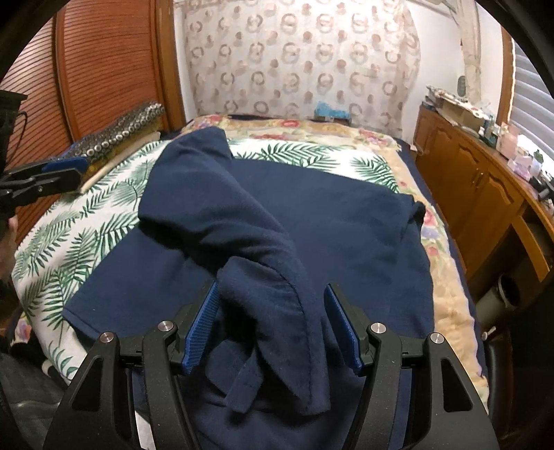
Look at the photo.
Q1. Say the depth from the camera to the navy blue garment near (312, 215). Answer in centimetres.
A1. 21

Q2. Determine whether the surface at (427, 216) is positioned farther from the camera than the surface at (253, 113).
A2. nope

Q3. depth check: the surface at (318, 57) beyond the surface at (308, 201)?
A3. yep

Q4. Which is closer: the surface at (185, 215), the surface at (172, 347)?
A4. surface at (172, 347)

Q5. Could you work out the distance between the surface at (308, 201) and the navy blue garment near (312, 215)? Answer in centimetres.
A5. 2

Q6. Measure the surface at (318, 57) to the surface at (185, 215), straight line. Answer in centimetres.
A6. 206

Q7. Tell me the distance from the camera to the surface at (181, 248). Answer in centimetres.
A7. 18

